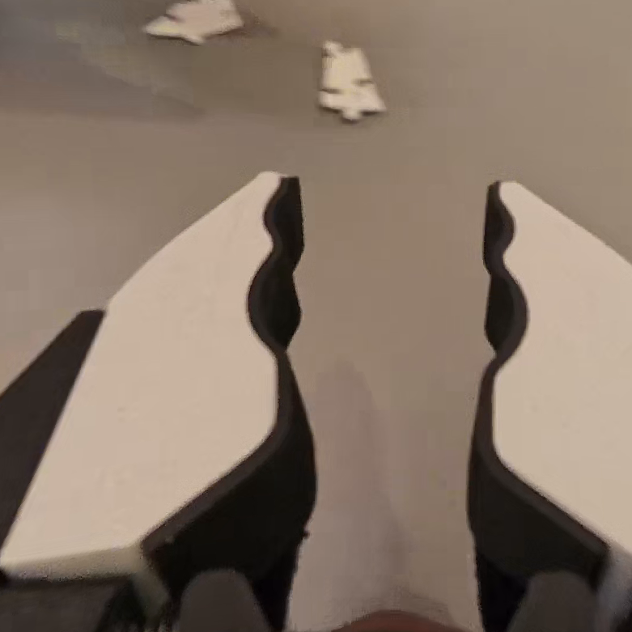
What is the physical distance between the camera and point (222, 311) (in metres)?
0.094

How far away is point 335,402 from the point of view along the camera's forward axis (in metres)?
0.212

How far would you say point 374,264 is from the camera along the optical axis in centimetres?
23.5

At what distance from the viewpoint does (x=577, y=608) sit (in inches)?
2.30

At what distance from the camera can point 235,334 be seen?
3.54 inches

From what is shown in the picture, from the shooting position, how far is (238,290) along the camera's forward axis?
9.7cm
